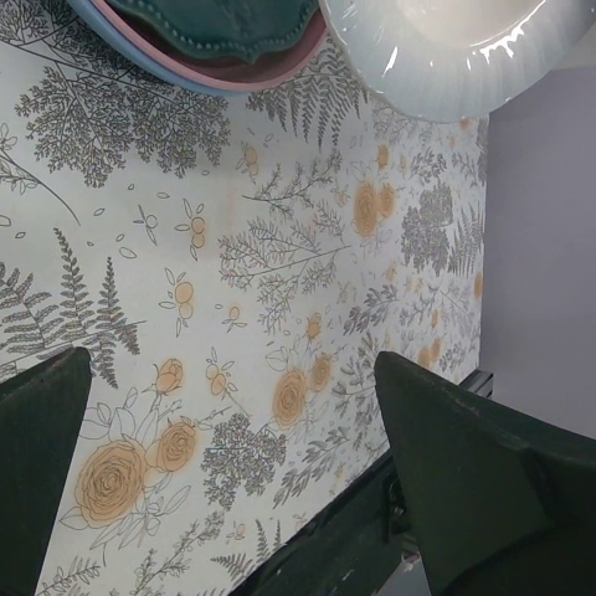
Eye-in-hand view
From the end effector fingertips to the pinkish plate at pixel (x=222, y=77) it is 135mm.
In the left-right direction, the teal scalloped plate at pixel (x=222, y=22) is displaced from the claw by 5mm to the left.
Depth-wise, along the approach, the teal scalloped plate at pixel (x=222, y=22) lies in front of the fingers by 148mm.
